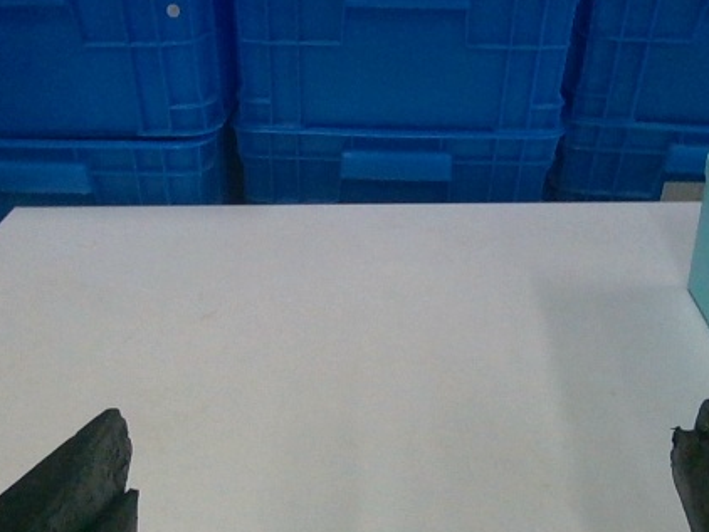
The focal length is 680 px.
Can you tell me which is farther away, the white bench at 340,385 or point 573,266?
Point 573,266.
What's the distance between the white bench at 340,385 and point 647,74 (metres)?
Around 0.45 metres.
Of point 232,412 and point 518,168, which lies nearer to the camera?
Point 232,412.
Distance between point 518,168 and point 573,266 please
Measure in metres.
Around 0.16 metres.
